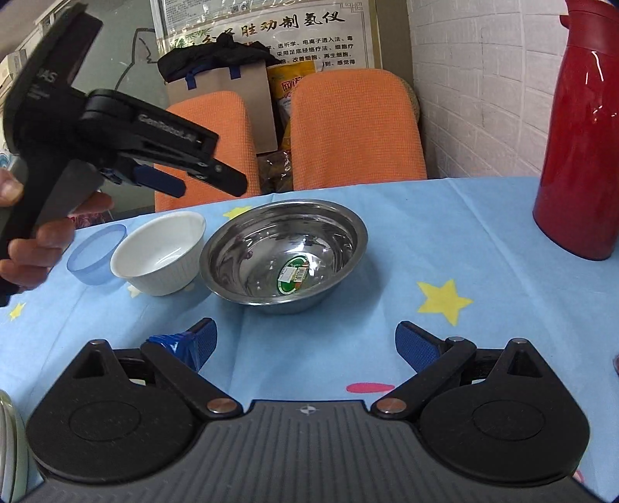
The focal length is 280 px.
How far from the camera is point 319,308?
242mm

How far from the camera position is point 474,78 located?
565mm

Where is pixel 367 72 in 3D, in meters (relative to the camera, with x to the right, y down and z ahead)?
(0.170, -0.530, 0.730)

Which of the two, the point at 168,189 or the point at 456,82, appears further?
the point at 456,82

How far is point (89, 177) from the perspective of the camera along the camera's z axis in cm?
13.4

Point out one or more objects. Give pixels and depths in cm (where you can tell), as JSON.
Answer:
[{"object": "red thermos", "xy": [580, 147]}, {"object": "blue translucent bowl", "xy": [94, 255]}, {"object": "steel bowl", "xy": [285, 254], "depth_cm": 29.6}, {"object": "white bowl", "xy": [158, 252], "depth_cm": 32.4}]

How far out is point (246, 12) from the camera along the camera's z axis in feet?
2.972

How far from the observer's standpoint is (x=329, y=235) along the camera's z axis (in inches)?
10.85

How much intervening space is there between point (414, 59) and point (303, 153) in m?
0.729

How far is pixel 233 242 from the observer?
27.9 cm

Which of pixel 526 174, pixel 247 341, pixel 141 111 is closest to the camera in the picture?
pixel 141 111

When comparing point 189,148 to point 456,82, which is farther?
point 456,82

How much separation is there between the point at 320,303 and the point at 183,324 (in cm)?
12.9

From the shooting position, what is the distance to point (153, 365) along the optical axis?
0.069 m

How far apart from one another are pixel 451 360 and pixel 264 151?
1126 mm

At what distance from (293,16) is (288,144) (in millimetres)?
591

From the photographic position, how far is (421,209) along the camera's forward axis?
34.1 cm

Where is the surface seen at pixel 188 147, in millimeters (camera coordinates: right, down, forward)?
(-66, -57, 142)
